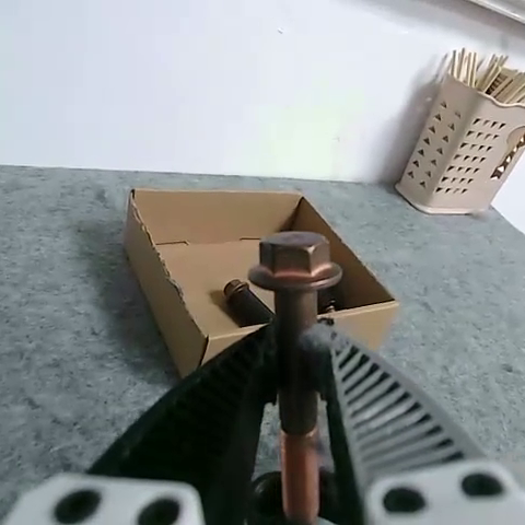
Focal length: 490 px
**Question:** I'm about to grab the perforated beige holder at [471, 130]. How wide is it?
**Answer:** I'd put it at 12.9 centimetres.

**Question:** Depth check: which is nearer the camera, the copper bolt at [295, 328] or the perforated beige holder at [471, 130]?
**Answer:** The closer one is the copper bolt.

